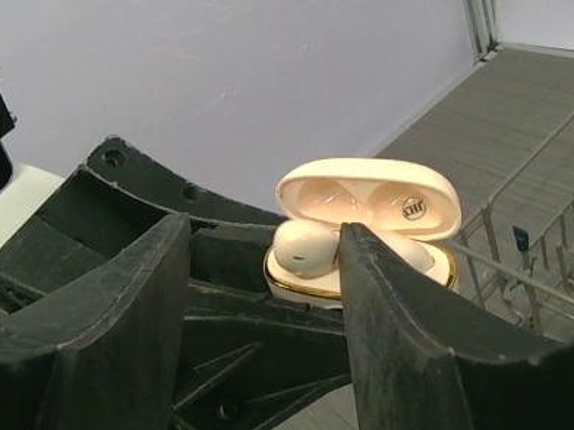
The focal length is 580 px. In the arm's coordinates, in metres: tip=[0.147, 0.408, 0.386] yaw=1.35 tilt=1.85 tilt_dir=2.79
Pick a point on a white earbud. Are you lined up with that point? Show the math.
White earbud: pixel (305, 243)
Where the gripper would land if it went straight down: (288, 284)
Offset right in the image ≈ 0.008 m
Offset up in the image ≈ 0.005 m
Image right, in the arm's axes = (cos(yaw), sin(yaw)) = (cos(1.35), sin(1.35)) = (0.219, 0.976)
Image up, in the arm's axes = (-sin(yaw), cos(yaw)) = (-0.976, 0.219)
Move = offset right · image right + offset up · image up = 0.008 · (0.219, 0.976) + 0.005 · (-0.976, 0.219) = (-0.003, 0.009) m
New position = tip + move = (0.147, 0.408) + (-0.003, 0.009) = (0.144, 0.417) m
Distance to move = √((-0.003)² + 0.009²) = 0.009 m
Lined up (within 0.02 m)? 0.009 < 0.02, so yes
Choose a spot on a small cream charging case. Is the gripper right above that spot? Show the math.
Small cream charging case: pixel (399, 198)
Where the gripper would land if it went straight down: (288, 284)
Offset right in the image ≈ 0.036 m
Offset up in the image ≈ 0.008 m
Image right, in the arm's axes = (cos(yaw), sin(yaw)) = (cos(1.35), sin(1.35)) = (0.219, 0.976)
Image up, in the arm's axes = (-sin(yaw), cos(yaw)) = (-0.976, 0.219)
Move = offset right · image right + offset up · image up = 0.036 · (0.219, 0.976) + 0.008 · (-0.976, 0.219) = (0.000, 0.037) m
New position = tip + move = (0.147, 0.408) + (0.000, 0.037) = (0.147, 0.445) m
Distance to move = √(0.000² + 0.037²) = 0.037 m
Lined up (within 0.02 m)? 0.037 ≥ 0.02, so no
